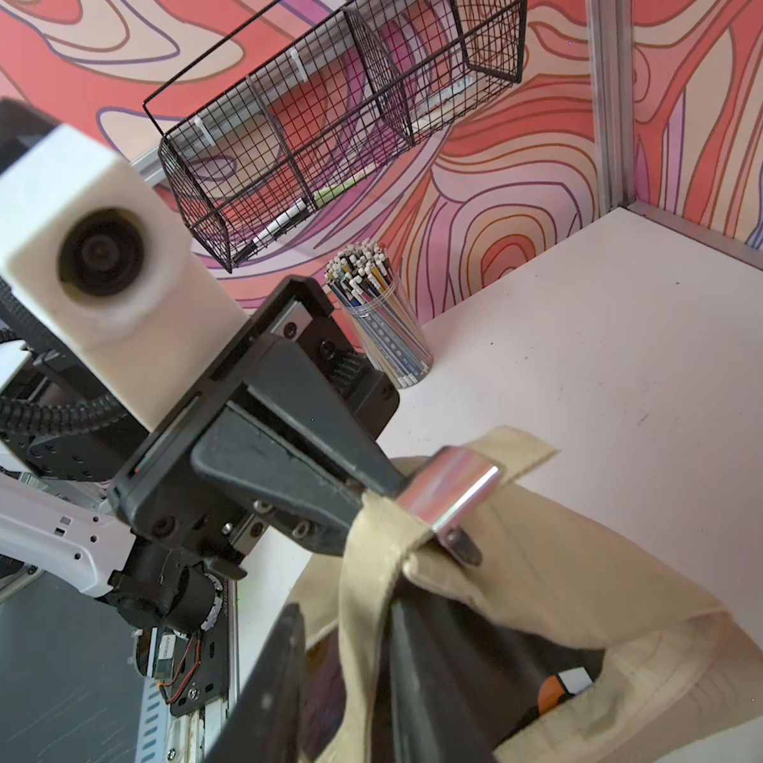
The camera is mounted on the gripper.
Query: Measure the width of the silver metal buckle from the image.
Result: Around 20 mm, I'd say.
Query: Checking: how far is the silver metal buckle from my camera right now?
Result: It's 99 mm away.
